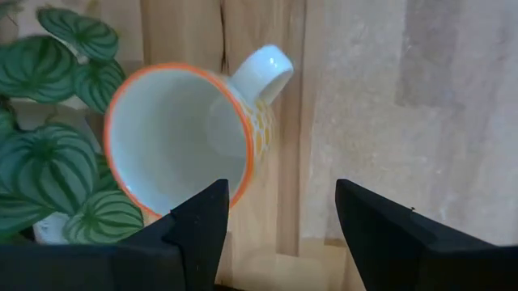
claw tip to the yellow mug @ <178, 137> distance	4.6 in.
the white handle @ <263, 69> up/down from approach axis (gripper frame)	Up by 1.9 in.
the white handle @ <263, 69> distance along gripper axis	1.7 in.
